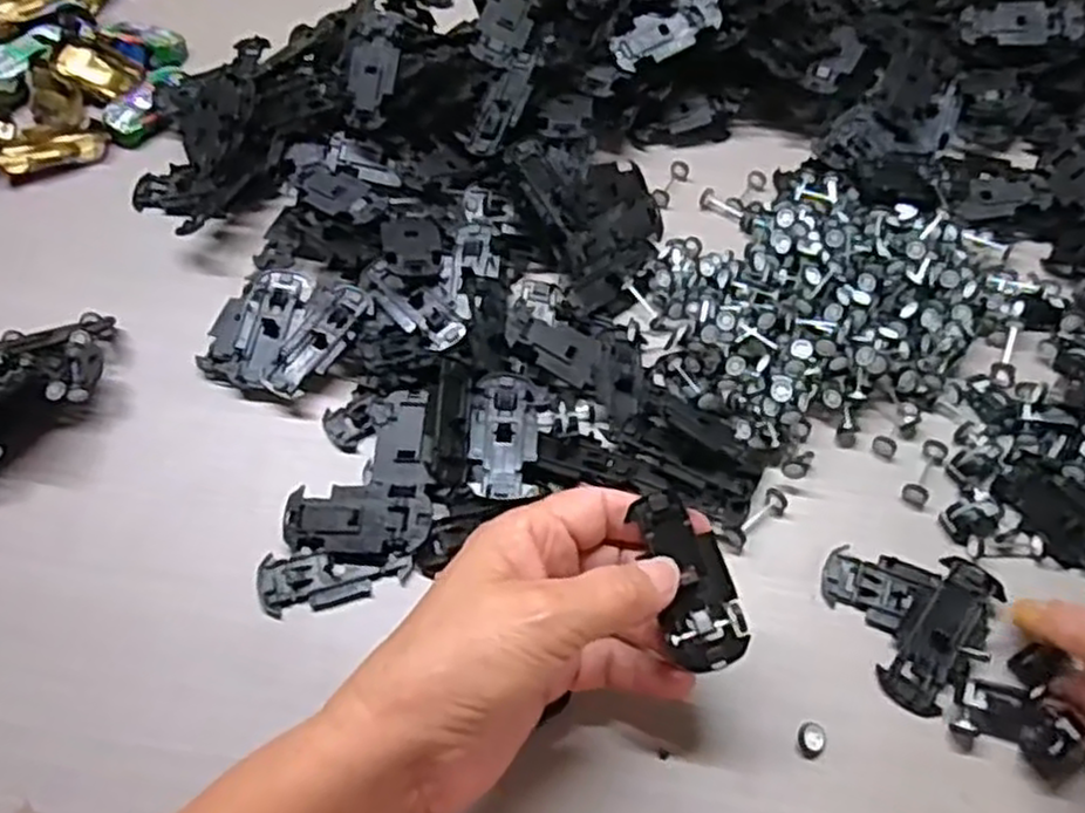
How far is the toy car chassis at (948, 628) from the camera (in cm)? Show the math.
Edge pixels: (987, 572), (902, 708)
Real size ≈ 6.4 cm
Apparent size = √((987 − 902)² + (708 − 572)²) = 160 px
Focal length ≈ 860 px
Depth = focal length × real size / apparent size = 860 × 6.4 / 160 = 34.4 cm
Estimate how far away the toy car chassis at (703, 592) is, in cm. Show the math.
Edge pixels: (663, 491), (716, 671)
Real size ≈ 6.8 cm
Apparent size = √((716 − 663)² + (671 − 491)²) = 188 px
Depth = focal length × real size / apparent size = 860 × 6.8 / 188 = 31.1 cm
